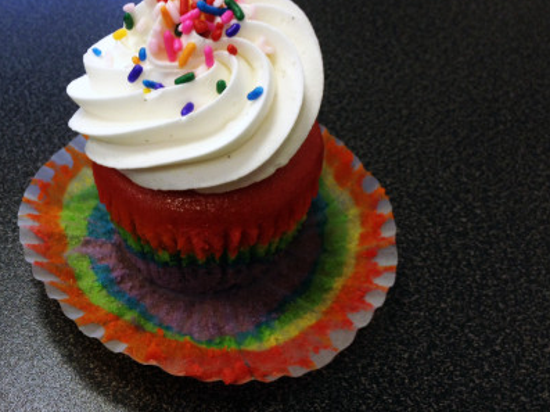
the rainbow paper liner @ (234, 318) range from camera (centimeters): 28.4
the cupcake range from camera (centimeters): 25.2
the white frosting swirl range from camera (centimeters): 25.2
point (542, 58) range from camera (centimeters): 37.2
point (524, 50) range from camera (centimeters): 37.6
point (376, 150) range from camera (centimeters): 33.7
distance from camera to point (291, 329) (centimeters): 27.9
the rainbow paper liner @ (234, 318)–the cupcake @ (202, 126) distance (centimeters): 6.3
